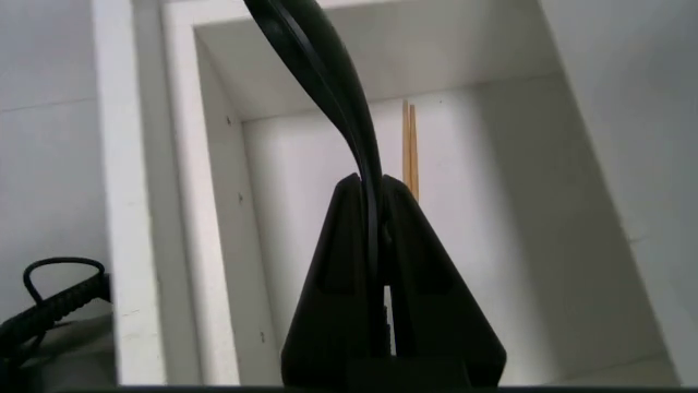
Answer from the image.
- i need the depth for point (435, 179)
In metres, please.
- 0.313 m.
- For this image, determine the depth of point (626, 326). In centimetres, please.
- 27.9 cm.
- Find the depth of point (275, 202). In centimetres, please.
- 31.6 cm.
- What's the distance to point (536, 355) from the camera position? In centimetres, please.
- 27.7 cm.
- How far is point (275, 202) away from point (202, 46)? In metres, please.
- 0.139 m.
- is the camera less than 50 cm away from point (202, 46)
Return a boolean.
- True
